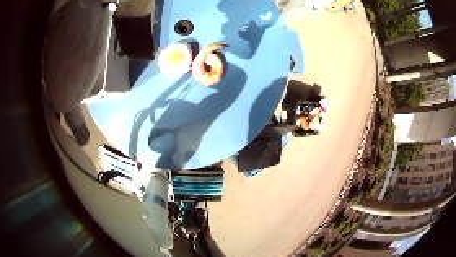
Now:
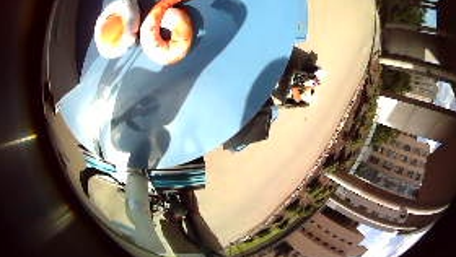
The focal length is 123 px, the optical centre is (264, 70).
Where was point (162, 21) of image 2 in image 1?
[205, 60]
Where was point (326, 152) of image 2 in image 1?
[348, 183]
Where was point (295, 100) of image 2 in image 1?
[304, 129]
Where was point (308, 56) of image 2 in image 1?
[311, 88]
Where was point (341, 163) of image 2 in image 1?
[366, 192]
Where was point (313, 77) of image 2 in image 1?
[319, 105]
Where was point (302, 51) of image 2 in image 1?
[303, 83]
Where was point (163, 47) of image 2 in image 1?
[206, 75]
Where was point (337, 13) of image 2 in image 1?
[334, 45]
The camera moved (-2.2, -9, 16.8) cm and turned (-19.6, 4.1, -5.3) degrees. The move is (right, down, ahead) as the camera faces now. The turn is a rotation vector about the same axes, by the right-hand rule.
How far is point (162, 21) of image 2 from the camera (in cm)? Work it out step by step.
In image 1: (205, 60)
Lens distortion: too large to triangulate
Depth: about 18.8 cm
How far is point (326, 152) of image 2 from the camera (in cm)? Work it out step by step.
In image 1: (348, 183)
Lens distortion: too large to triangulate
Depth: about 328.7 cm
